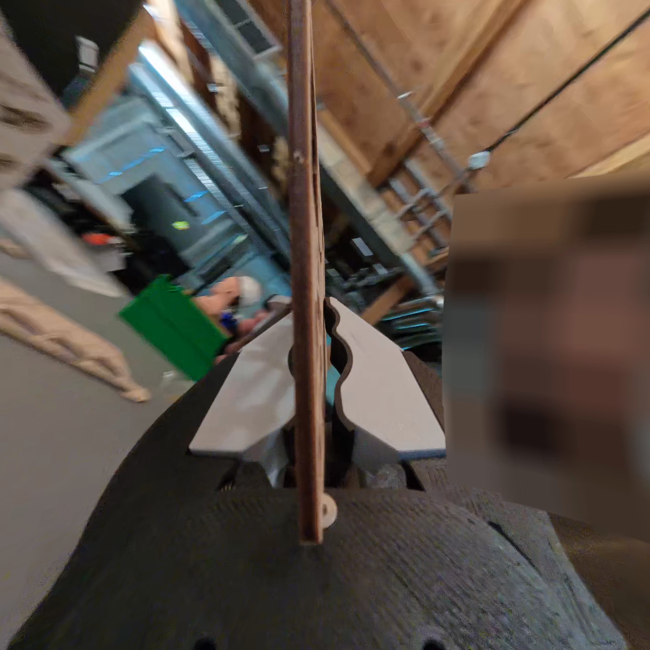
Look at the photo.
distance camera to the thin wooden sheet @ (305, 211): 4.2 cm
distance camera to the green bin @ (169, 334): 51.6 cm
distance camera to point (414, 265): 296.1 cm
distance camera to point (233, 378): 8.4 cm
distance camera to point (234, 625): 3.8 cm
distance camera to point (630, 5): 141.2 cm
